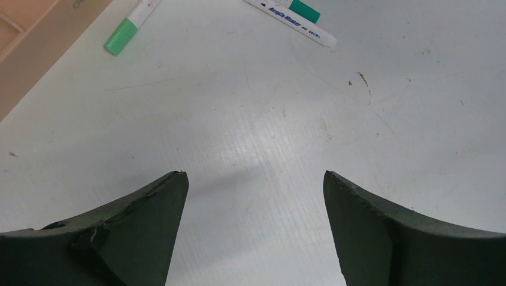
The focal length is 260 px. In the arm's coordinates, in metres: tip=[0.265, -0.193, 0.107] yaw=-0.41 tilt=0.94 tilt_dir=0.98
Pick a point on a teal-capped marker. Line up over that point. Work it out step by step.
Teal-capped marker: pixel (127, 29)
Spot straight below the gripper: (231, 169)
Error right in the picture ≈ -0.089 m
Error up in the picture ≈ 0.118 m
Picture right, in the arm's axes = (cos(yaw), sin(yaw)) = (cos(-0.41), sin(-0.41)) = (0.917, -0.399)
Picture up, in the arm's axes = (-sin(yaw), cos(yaw)) = (0.399, 0.917)
Move = error right × picture right + error up × picture up = -0.089 × (0.917, -0.399) + 0.118 × (0.399, 0.917) = (-0.035, 0.144) m
New position = tip + move = (0.265, -0.193) + (-0.035, 0.144) = (0.230, -0.049) m
Length of the move = √((-0.035)² + 0.144²) = 0.148 m
Lined up to begin with (within 0.02 m)? 0.148 ≥ 0.02, so no
